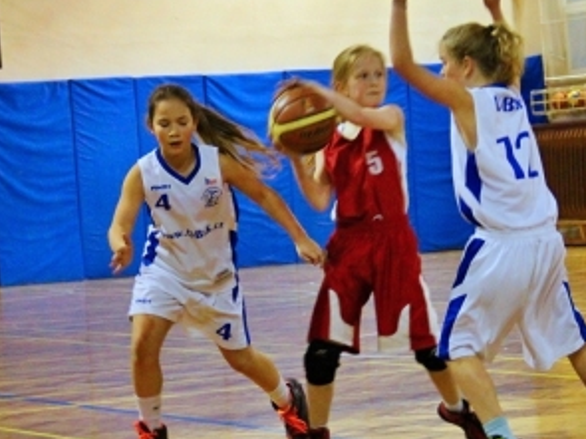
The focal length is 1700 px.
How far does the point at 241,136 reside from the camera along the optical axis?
617 cm

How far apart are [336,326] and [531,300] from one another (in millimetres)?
695

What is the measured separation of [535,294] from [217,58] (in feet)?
61.4

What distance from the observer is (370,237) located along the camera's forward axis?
583cm

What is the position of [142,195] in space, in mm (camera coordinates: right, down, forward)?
(-523, -82, 5919)

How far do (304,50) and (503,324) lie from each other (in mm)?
19197

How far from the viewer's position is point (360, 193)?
19.2 ft

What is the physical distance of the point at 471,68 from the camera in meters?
5.53

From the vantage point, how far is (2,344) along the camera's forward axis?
483 inches

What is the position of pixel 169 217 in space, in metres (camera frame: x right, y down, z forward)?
(-0.43, -0.01, 5.90)

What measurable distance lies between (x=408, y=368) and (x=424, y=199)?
53.0 ft

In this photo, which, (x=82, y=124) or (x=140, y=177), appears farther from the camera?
(x=82, y=124)

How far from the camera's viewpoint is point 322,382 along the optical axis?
5806mm

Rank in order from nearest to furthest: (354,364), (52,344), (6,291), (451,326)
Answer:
(451,326) < (354,364) < (52,344) < (6,291)

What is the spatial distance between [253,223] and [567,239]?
14.5 ft

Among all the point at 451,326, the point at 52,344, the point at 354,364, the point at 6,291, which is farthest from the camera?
the point at 6,291

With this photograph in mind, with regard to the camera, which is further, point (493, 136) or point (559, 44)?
point (559, 44)

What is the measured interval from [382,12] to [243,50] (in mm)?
2221

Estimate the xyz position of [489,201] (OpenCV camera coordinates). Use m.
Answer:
(0.63, -0.06, 5.45)

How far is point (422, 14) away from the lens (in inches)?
979

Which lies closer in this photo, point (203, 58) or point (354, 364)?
point (354, 364)

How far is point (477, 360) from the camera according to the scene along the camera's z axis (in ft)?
17.6

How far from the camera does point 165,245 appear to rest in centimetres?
591
